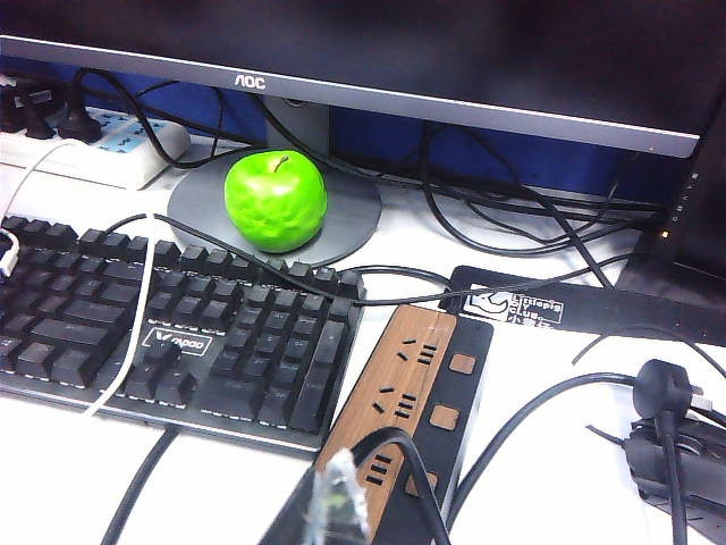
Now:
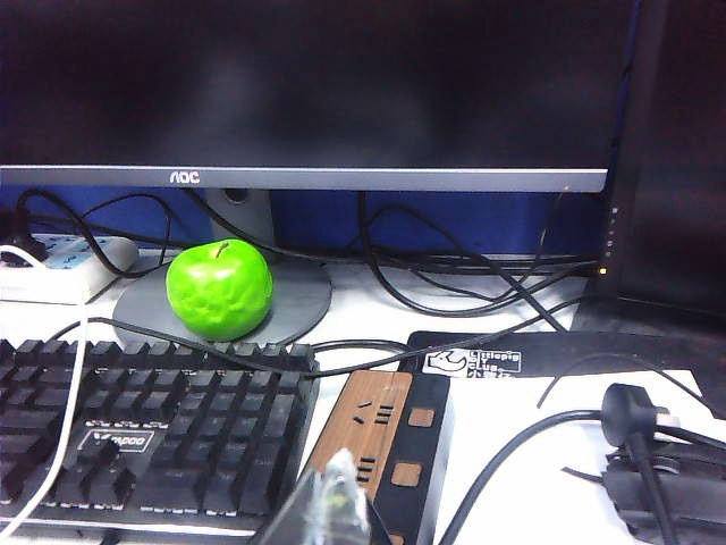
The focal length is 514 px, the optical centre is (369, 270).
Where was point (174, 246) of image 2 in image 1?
[226, 138]
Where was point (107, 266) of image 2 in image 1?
[160, 153]
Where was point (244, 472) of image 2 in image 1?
[296, 392]
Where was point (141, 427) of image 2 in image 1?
[200, 331]
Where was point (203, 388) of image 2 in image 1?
[259, 304]
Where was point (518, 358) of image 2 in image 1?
[560, 309]
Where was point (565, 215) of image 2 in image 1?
[634, 159]
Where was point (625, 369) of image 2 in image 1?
[664, 337]
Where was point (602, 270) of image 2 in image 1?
[665, 234]
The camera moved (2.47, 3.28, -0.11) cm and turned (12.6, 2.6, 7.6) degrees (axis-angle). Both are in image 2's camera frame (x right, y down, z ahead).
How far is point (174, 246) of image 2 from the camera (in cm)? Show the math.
Match in image 1: (226, 138)
Lens distortion: small
Without the rotation = (226, 138) rotated by (-12.6, -2.6, -7.6) degrees = (196, 274)
Parallax in y = 274 - 246 = 28 px
Pixels from centre = 274 - 270 = 4 px
Depth = (focal length * move down - pixels from centre * move ahead) / parallax = (514 * 3.28 - 4 * (-0.11)) / 28 = (1685.92 - (-0.44)) / 28 = 1686.36 / 28 = 60.2 cm
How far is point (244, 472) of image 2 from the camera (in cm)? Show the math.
Match in image 1: (296, 392)
Lens distortion: small
Without the rotation = (296, 392) rotated by (-12.6, -2.6, -7.6) degrees = (291, 533)
Parallax in y = 533 - 472 = 61 px
Pixels from centre = 533 - 270 = 263 px
Depth = (focal length * move down - pixels from centre * move ahead) / parallax = (514 * 3.28 - 263 * (-0.11)) / 61 = (1685.92 - (-28.93)) / 61 = 1714.85 / 61 = 28.1 cm
